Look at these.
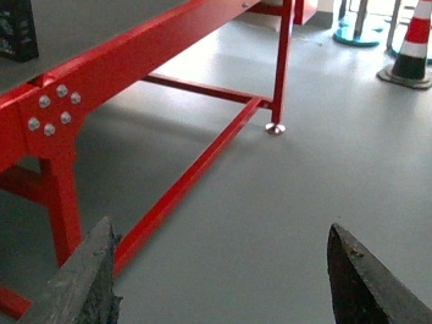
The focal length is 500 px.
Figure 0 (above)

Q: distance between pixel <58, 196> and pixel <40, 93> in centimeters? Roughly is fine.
around 19 cm

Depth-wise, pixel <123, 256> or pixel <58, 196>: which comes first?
pixel <58, 196>

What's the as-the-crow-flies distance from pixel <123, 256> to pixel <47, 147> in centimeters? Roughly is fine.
around 69 cm

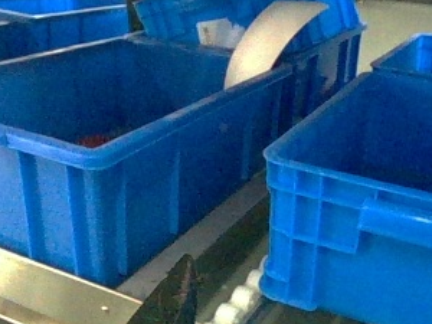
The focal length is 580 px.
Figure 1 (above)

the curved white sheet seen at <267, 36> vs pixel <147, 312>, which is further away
the curved white sheet seen at <267, 36>

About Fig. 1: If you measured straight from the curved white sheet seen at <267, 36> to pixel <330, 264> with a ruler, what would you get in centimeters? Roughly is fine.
around 46 cm

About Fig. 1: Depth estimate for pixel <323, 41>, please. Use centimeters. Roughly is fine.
around 107 cm

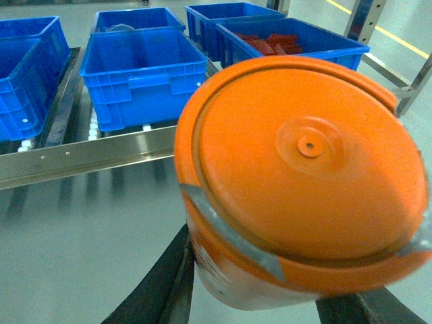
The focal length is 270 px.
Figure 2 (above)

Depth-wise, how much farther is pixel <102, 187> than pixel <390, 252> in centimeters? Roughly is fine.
around 98 cm

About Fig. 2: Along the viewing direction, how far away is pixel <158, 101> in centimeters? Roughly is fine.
around 73 cm

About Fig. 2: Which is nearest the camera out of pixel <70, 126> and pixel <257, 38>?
pixel <70, 126>

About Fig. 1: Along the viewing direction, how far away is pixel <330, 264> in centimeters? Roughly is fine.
around 55 cm

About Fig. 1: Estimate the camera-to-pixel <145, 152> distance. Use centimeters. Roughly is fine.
around 61 cm

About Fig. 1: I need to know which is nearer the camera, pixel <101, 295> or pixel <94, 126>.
pixel <101, 295>

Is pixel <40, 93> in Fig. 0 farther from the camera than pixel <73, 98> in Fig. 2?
nope

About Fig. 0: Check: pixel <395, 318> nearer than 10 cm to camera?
yep

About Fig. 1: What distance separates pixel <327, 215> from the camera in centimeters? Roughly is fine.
around 53 cm

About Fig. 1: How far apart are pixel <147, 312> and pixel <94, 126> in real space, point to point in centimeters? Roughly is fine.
around 97 cm

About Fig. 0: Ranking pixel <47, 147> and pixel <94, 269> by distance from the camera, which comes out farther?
pixel <47, 147>

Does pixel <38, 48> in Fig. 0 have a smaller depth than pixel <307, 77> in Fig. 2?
nope

